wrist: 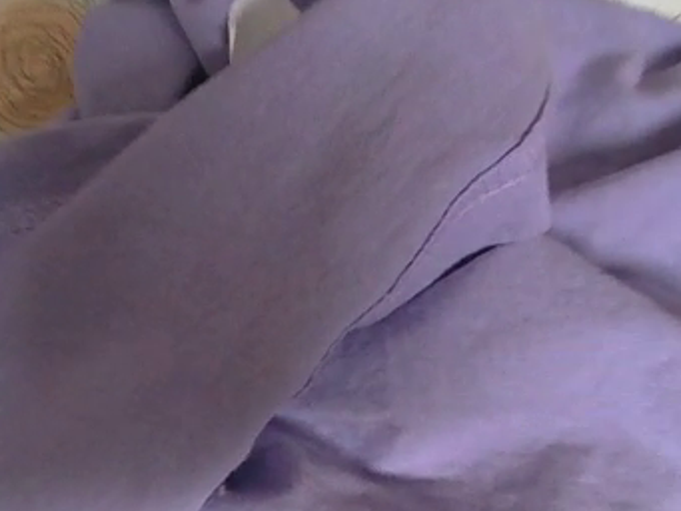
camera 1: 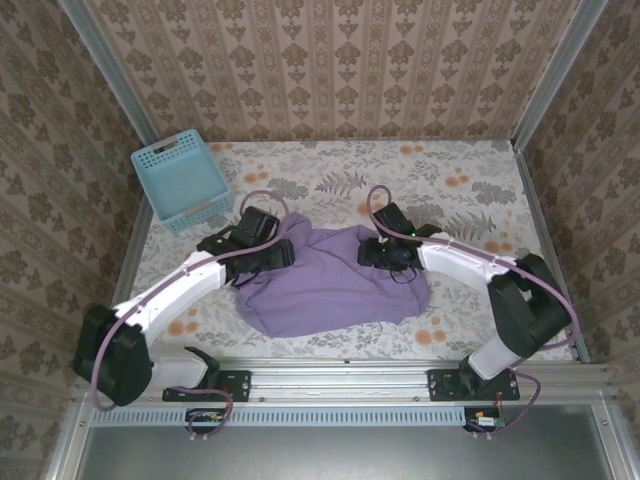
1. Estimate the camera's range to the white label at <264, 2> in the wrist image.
17.5 centimeters
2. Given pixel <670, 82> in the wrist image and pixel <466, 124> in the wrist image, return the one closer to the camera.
pixel <466, 124> in the wrist image
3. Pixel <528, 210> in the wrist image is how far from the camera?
17.1 centimeters
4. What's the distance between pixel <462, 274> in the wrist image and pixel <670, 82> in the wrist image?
10.1 centimeters
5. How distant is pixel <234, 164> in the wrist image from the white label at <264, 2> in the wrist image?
4.4 centimeters
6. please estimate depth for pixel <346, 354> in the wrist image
16.9 centimeters
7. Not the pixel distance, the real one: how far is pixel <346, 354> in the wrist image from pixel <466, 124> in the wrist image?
5.3 centimeters
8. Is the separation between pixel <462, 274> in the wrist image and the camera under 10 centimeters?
no
